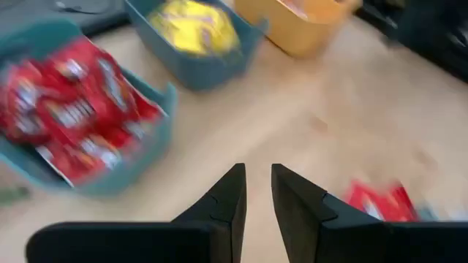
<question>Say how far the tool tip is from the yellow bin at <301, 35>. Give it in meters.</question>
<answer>around 0.320m</answer>
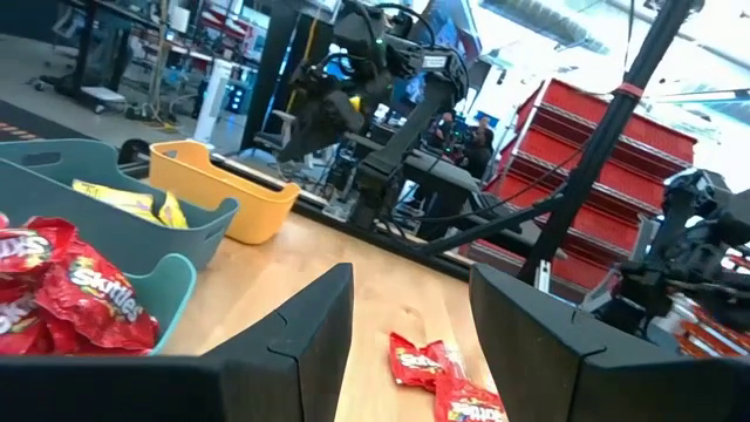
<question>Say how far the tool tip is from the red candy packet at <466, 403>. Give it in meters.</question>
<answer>around 0.333m</answer>
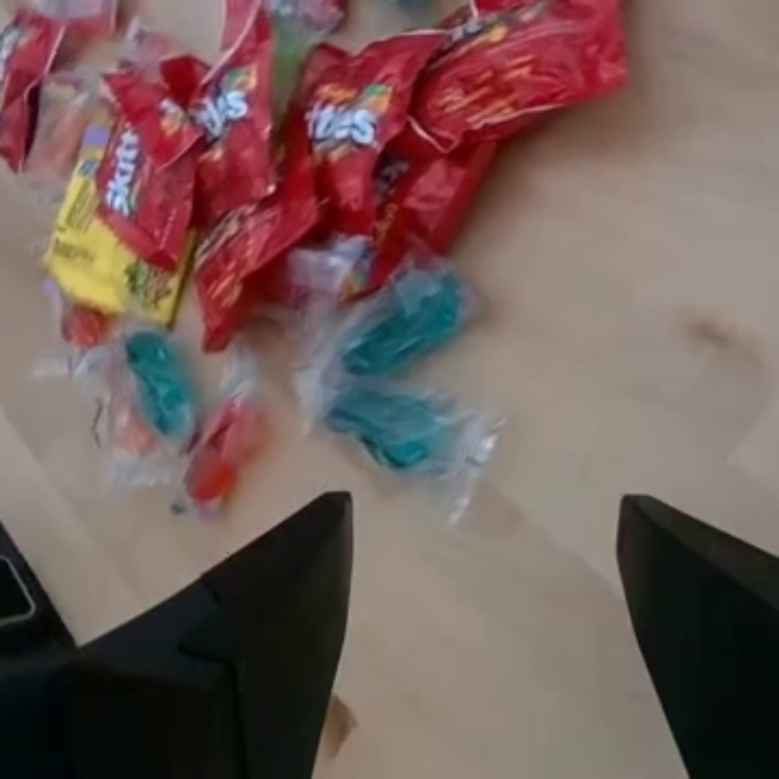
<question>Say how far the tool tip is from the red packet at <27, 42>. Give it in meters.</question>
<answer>around 0.390m</answer>
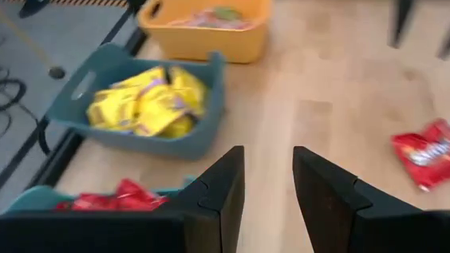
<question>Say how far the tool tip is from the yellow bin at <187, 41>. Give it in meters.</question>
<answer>around 0.343m</answer>
